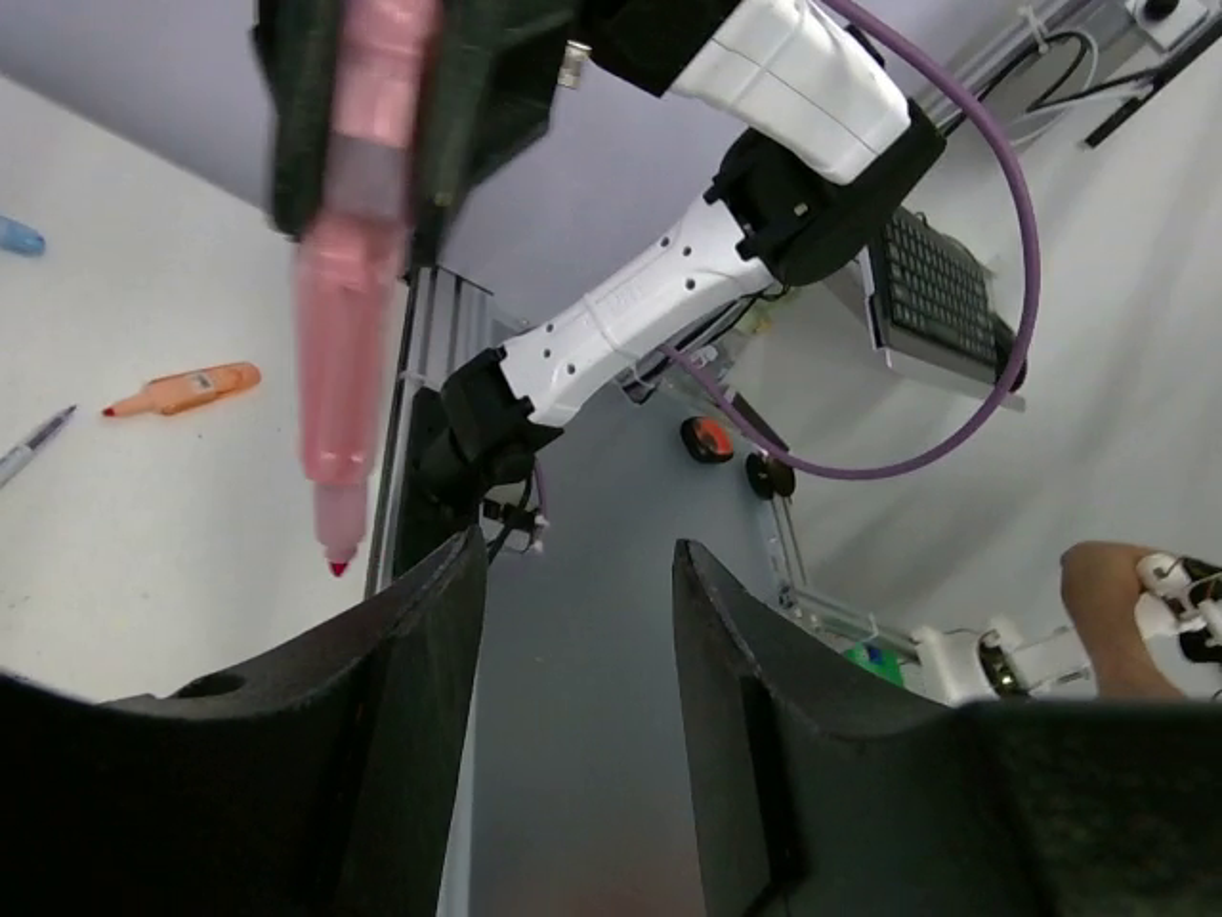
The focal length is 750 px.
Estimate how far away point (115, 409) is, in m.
0.497
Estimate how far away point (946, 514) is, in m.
1.494
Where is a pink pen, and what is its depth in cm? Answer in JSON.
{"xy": [350, 256], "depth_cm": 11.0}
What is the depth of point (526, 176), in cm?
74.1
